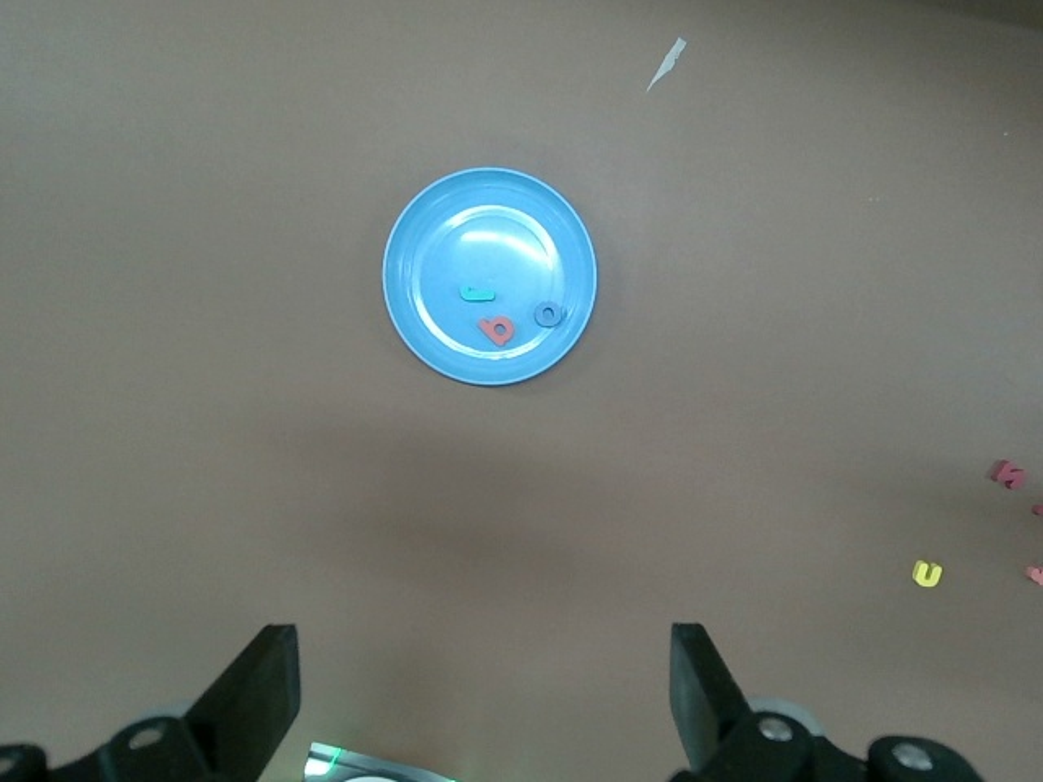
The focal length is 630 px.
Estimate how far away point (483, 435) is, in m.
0.626
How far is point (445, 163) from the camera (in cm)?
58.9
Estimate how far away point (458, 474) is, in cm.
63.2
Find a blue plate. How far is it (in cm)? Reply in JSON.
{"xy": [491, 267], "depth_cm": 59.6}
